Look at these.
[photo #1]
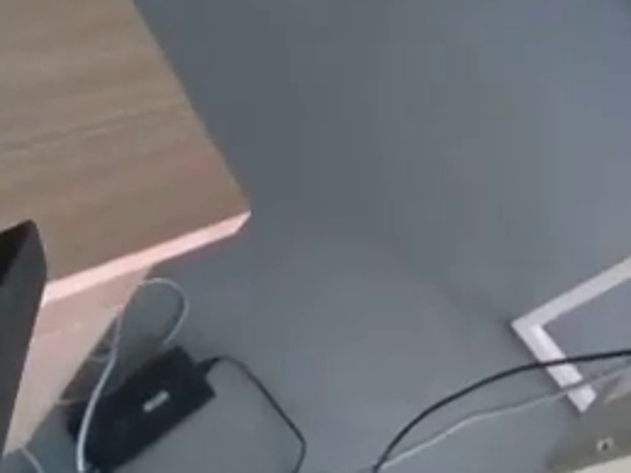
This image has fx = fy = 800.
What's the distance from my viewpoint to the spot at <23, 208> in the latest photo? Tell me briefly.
Its depth is about 0.41 m.
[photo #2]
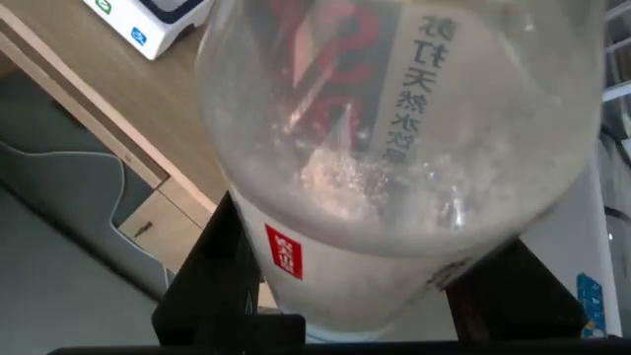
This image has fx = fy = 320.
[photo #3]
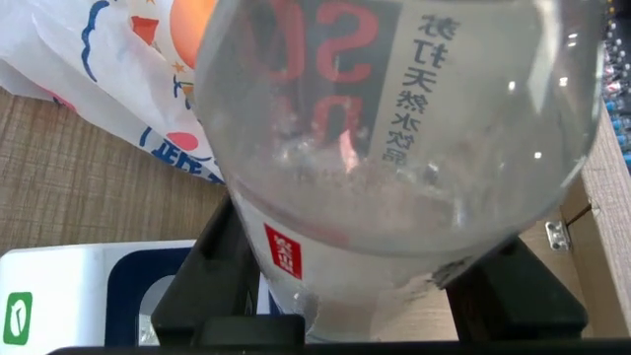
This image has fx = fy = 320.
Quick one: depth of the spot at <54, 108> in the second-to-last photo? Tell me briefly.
0.91 m from the camera.
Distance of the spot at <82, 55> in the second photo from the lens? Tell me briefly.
Roughly 0.35 m.
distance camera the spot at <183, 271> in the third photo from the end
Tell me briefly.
Depth: 1.30 m.
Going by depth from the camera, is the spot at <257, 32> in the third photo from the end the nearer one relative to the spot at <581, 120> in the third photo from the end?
yes
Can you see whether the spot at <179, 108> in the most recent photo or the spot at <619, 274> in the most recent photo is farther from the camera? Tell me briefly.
The spot at <619, 274> in the most recent photo sits farther back.
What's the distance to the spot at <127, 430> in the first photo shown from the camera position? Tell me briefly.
Maybe 1.09 m.
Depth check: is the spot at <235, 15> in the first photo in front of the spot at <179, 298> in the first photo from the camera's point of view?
no
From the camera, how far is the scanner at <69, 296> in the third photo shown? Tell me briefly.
Roughly 0.10 m from the viewpoint.
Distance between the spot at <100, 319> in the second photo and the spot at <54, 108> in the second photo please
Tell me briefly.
Roughly 0.61 m.
